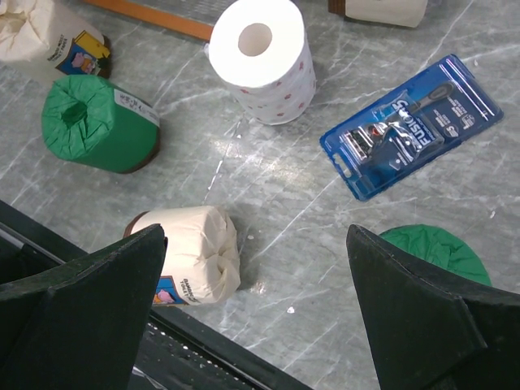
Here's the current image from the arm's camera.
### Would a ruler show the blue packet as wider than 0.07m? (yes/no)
yes

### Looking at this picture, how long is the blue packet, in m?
0.196

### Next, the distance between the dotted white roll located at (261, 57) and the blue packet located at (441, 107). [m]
0.232

